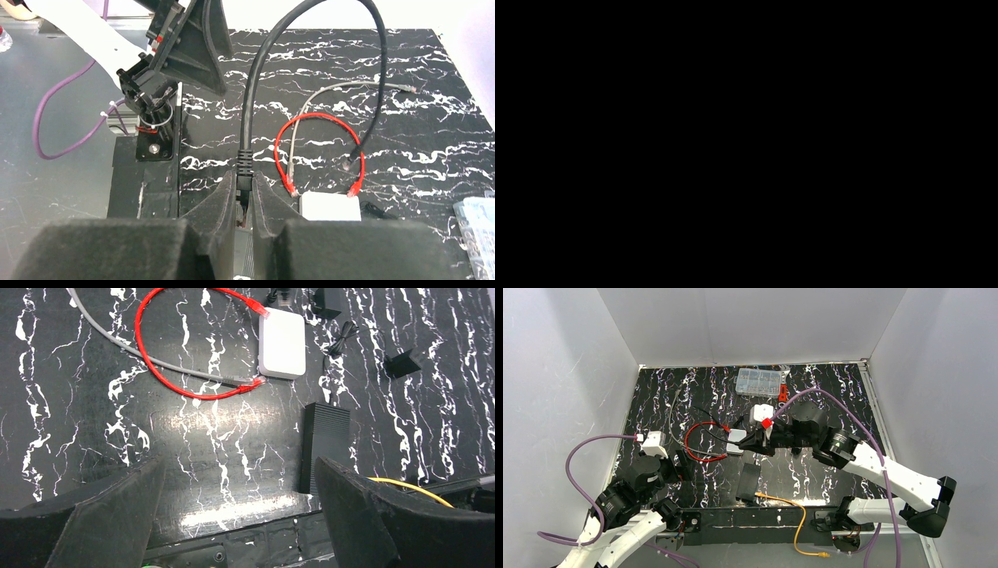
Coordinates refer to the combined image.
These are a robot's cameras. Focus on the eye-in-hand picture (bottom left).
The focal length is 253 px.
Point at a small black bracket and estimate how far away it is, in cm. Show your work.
Position in the image: (402, 363)
Edge pixels: (402, 353), (409, 373)
Apparent size = √((409 - 402)² + (373 - 353)²) = 21 px
Real size ≈ 4.0 cm
Distance = focal length · real size / apparent size = 253 · 4.0 / 21 = 48.2 cm
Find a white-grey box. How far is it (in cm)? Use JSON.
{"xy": [282, 343], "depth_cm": 38.8}
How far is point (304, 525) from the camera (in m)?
0.381
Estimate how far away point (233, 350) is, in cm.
38.6
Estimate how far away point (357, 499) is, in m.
0.095
